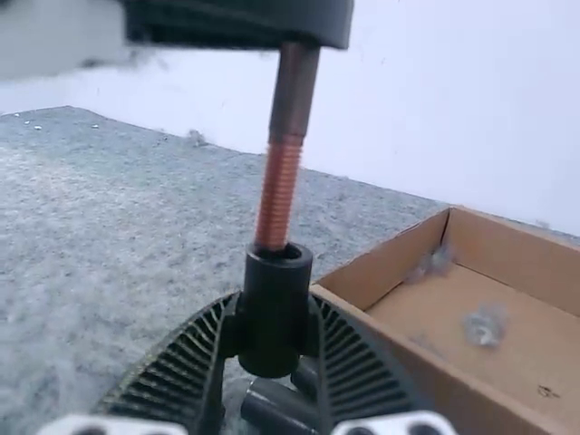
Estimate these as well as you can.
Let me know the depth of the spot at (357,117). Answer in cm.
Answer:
About 37.1 centimeters.
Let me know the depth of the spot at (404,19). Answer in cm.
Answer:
About 32.2 centimeters.
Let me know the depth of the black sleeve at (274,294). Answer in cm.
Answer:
About 10.8 centimeters.
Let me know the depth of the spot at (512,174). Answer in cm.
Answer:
About 33.4 centimeters.
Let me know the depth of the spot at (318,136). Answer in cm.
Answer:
About 39.9 centimeters.
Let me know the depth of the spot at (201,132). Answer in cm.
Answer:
About 45.9 centimeters.
